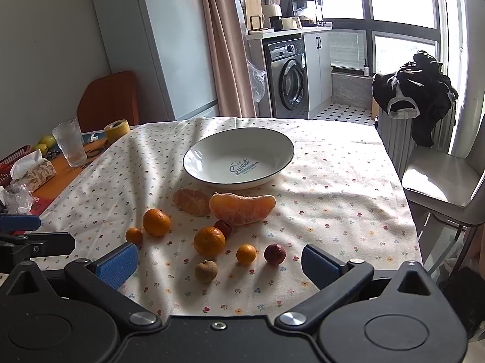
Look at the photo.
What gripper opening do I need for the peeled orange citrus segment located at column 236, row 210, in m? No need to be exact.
Somewhere near 0.04 meters.
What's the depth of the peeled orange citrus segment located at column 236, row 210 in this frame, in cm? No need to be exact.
35 centimeters or so.
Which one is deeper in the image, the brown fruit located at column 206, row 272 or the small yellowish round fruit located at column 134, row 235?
My answer is the small yellowish round fruit.
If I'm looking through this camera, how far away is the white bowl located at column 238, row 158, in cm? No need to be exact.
Around 51 centimeters.
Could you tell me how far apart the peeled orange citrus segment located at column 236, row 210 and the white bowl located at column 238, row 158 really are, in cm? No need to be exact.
Estimated: 18 centimeters.
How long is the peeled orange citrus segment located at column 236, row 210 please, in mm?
86 millimeters or so.
